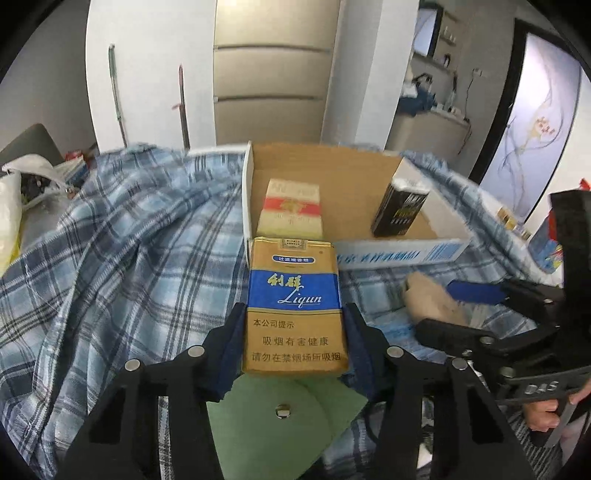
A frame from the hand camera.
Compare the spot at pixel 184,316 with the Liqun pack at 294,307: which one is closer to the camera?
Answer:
The Liqun pack at 294,307.
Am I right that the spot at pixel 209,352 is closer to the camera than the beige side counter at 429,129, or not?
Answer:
Yes.
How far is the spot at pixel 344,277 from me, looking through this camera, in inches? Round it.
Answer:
8 in.
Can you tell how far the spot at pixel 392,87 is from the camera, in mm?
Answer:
961 mm.
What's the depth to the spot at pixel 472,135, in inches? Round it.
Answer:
52 in.
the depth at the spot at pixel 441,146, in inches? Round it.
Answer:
52 in.
